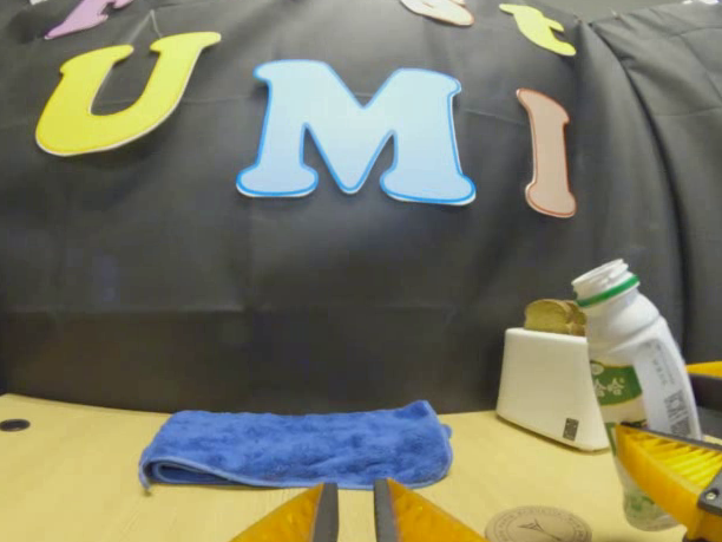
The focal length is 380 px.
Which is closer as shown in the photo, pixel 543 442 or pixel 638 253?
pixel 543 442

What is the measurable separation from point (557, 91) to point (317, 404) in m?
0.935

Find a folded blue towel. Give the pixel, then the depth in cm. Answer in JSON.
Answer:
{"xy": [300, 446], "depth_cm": 36.8}

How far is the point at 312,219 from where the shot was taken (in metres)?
0.584

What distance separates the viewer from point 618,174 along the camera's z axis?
696 millimetres

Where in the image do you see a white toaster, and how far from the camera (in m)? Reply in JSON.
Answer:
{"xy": [551, 385], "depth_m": 0.455}

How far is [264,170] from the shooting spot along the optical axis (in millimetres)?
582

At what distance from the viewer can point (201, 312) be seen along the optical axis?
53.3cm

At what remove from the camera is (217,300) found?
540mm

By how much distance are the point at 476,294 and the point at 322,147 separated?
0.386 m

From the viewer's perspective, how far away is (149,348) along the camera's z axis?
0.510m

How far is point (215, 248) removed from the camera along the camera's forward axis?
1.807ft

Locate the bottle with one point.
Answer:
[636, 363]

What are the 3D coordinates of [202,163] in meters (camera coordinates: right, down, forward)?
(-0.261, -0.212, 0.567)

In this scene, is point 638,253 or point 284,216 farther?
point 638,253

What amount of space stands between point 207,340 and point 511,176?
0.632m

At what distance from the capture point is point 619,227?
688 mm

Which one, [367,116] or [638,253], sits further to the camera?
[638,253]

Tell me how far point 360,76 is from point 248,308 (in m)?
0.539

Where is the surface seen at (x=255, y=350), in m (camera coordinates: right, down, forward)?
(-0.162, 0.135, 0.544)

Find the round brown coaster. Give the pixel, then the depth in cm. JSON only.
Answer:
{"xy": [538, 534], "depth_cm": 20.5}
